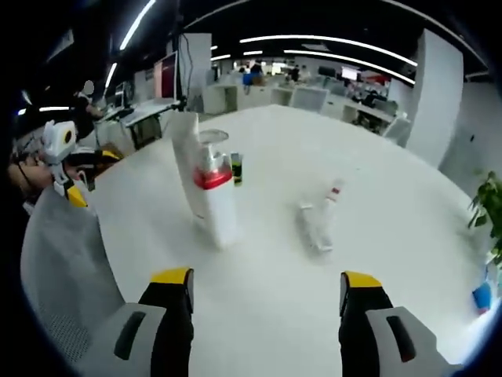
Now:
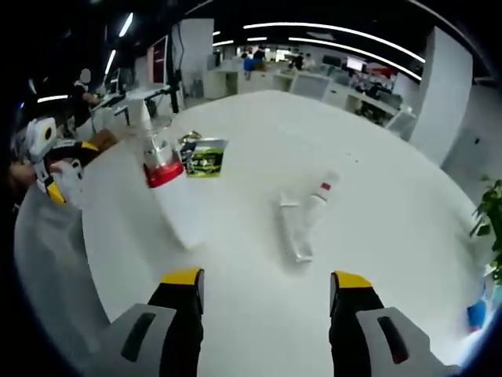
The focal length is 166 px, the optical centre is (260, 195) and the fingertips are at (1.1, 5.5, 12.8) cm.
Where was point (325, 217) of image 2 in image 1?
[337, 217]
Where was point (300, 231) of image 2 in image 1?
[320, 228]
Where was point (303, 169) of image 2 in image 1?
[314, 177]
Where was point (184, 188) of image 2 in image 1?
[230, 191]
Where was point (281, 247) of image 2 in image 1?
[304, 243]
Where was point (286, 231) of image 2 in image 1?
[308, 229]
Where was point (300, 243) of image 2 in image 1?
[321, 237]
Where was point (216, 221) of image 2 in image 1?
[244, 223]
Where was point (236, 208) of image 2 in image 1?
[260, 212]
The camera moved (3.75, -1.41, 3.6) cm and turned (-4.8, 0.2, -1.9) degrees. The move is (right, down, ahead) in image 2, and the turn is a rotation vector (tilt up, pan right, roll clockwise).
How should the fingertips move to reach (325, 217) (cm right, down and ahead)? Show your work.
In image 1: (337, 217)
Lens distortion: too large to triangulate
Depth by eye ≈ 25.7 cm
Right of the camera ≈ 10.6 cm
Down from the camera ≈ 3.6 cm
Offset = (right, down, depth) − fingertips = (10.6, 3.6, 25.7) − (1.1, 5.5, 12.8) = (9.5, -1.9, 12.9) cm
Is that point where the fingertips would close? no
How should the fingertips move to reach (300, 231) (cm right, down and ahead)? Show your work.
In image 1: (320, 228)
Lens distortion: too large to triangulate
Depth by eye ≈ 20.5 cm
Right of the camera ≈ 5.1 cm
Down from the camera ≈ 4.6 cm
Offset = (right, down, depth) − fingertips = (5.1, 4.6, 20.5) − (1.1, 5.5, 12.8) = (4.0, -0.9, 7.7) cm
Is that point where the fingertips would close? no
